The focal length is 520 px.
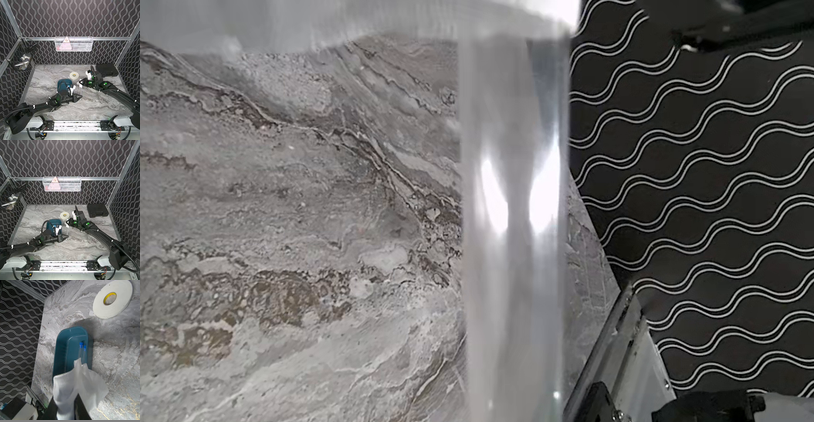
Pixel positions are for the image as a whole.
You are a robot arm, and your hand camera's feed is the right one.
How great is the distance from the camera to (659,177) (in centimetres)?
61.4

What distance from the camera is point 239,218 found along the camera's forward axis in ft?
0.842

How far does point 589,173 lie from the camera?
0.657m

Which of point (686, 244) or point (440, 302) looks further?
point (686, 244)

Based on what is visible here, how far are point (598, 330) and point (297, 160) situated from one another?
37.1 cm

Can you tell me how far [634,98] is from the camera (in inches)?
23.84

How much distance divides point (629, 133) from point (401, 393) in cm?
43.3

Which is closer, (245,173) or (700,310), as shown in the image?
(245,173)

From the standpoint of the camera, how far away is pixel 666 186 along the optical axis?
61.1cm

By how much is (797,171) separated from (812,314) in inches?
6.21

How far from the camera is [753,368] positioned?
0.611m

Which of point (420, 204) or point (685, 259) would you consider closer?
point (420, 204)

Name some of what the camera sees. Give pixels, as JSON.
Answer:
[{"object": "clear test tube", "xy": [514, 258]}]

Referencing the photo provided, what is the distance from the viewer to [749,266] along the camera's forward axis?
58.3 cm

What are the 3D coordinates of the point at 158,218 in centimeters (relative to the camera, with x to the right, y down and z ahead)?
(-13.0, 0.3, 22.7)

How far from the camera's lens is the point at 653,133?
1.981 feet

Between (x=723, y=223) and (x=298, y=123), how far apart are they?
0.487 m

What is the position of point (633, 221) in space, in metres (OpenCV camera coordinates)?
(0.200, 0.013, 0.643)
